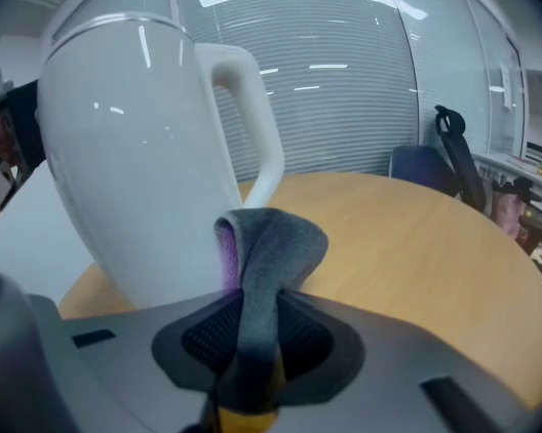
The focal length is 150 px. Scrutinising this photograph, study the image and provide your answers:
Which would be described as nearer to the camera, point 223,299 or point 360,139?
point 223,299

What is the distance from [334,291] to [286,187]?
0.409 metres

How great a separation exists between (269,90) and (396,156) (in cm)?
63.7

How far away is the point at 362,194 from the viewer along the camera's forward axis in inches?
14.91

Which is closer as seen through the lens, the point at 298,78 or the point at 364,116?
the point at 298,78

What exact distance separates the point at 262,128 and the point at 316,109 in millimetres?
588

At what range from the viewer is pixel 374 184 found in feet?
1.406

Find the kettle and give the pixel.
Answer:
(139,155)

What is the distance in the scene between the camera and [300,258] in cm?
10.8

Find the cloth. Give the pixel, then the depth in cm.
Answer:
(266, 246), 10.8 cm

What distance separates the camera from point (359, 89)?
50.9 cm

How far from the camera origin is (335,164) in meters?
0.681

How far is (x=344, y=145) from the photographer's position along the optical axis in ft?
2.088

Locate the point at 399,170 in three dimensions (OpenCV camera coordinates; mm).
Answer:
(580, -199, 567)

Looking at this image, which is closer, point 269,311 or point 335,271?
point 269,311

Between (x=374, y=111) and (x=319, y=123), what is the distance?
28.3 centimetres

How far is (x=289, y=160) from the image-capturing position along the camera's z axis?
2.187 feet

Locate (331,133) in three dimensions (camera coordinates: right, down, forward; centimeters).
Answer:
(26.9, -36.3, 61.1)

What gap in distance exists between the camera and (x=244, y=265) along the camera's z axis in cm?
10.6
